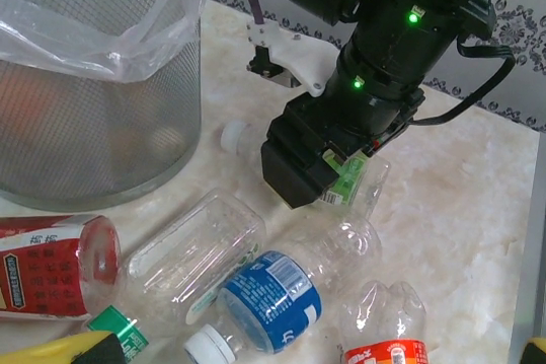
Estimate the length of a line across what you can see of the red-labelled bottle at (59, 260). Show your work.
Actual span ≈ 6.7 cm
Edge pixels: (59, 216), (59, 317)
Span in the image = 317 − 216 = 101 px
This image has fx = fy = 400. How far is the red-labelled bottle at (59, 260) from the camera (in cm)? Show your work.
Depth = focal length × actual span / span in the image = 400 × 6.7 / 101 = 26.5 cm
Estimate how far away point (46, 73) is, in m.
0.23
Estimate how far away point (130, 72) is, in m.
0.24
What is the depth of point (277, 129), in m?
0.30
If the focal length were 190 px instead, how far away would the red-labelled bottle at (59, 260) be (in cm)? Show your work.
Depth = focal length × actual span / span in the image = 190 × 6.7 / 101 = 12.6 cm
